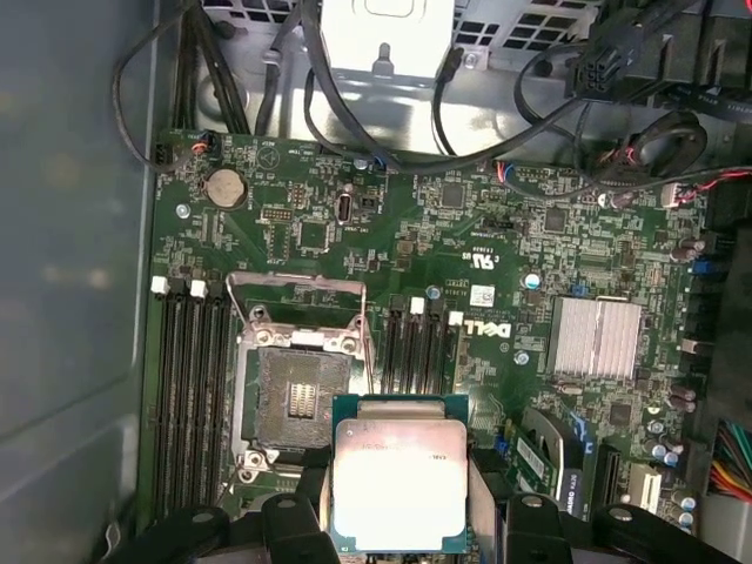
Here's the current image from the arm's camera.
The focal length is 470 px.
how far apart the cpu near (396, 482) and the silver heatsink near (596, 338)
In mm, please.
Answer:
About 161 mm apart.
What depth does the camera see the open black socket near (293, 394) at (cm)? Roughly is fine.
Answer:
26 cm.
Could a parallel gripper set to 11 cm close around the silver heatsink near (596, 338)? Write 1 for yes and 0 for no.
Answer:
1
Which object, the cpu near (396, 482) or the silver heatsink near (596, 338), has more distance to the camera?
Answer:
My answer is the silver heatsink.
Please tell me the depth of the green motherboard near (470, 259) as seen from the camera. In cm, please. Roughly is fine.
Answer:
Estimated at 26 cm.
